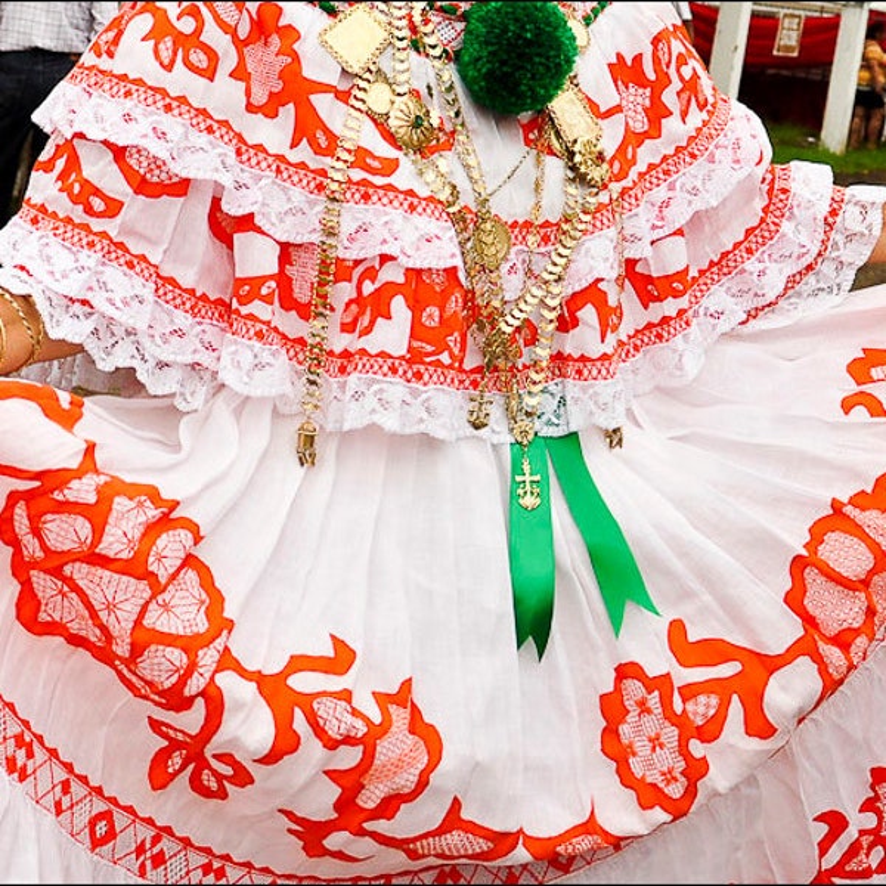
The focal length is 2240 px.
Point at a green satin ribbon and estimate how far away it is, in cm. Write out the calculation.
Pixel: (542, 539)
Edge pixels: (548, 439), (616, 634)
Apparent size = sqrt((616 - 548)^2 + (634 - 439)^2) = 207 px
Real size: about 19.9 cm
Depth = focal length * real size / apparent size = 2240 * 19.9 / 207 = 215.3 cm
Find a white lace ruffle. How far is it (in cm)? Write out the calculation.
Pixel: (378, 217)
Edge pixels: (36, 117), (715, 205)
Apparent size = sqrt((715 - 36)^2 + (205 - 117)^2) = 685 px
Real size: about 63.2 cm
Depth = focal length * real size / apparent size = 2240 * 63.2 / 685 = 206.7 cm
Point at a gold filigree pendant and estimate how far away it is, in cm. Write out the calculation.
Pixel: (412, 123)
Edge pixels: (397, 99), (426, 146)
Apparent size = sqrt((426 - 397)^2 + (146 - 99)^2) = 55 px
Real size: about 5.1 cm
Depth = focal length * real size / apparent size = 2240 * 5.1 / 55 = 207.7 cm
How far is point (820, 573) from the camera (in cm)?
218.3
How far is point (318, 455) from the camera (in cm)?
211.0
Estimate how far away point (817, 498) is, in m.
2.209
